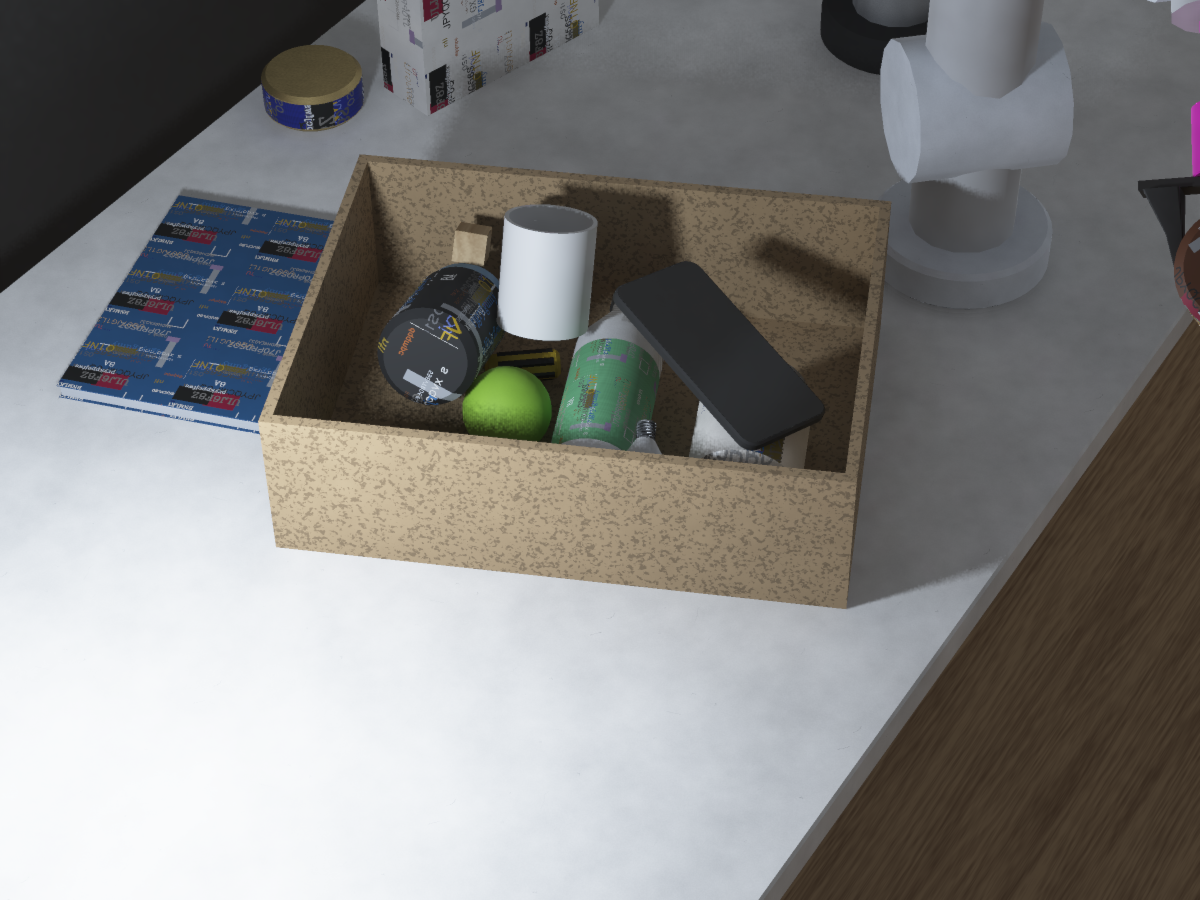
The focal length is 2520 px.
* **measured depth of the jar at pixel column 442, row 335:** 1.77 m.
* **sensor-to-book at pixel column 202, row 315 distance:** 1.93 m.
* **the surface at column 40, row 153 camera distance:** 2.15 m.
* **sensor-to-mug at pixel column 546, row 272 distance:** 1.78 m.
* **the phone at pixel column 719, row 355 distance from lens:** 1.75 m.
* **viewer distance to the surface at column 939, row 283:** 1.93 m.
